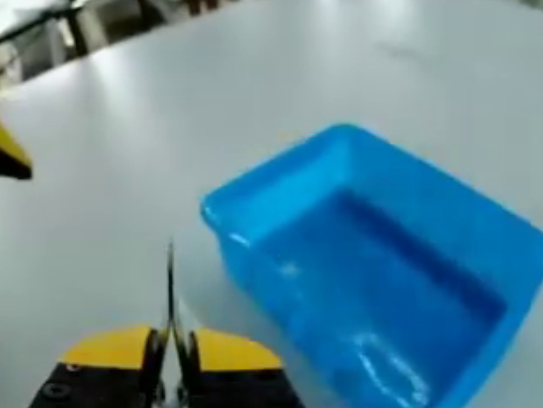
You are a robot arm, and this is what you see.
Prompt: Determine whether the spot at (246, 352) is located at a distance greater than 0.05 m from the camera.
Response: Yes.

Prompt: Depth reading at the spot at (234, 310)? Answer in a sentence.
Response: Judging by eye, the spot at (234, 310) is 0.213 m from the camera.

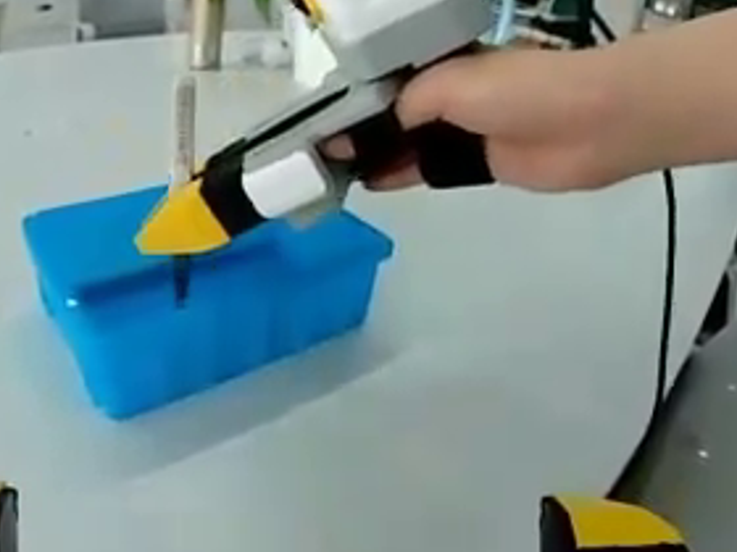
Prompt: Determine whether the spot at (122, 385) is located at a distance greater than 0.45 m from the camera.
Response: No.

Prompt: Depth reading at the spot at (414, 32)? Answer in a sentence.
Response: Judging by eye, the spot at (414, 32) is 0.192 m from the camera.

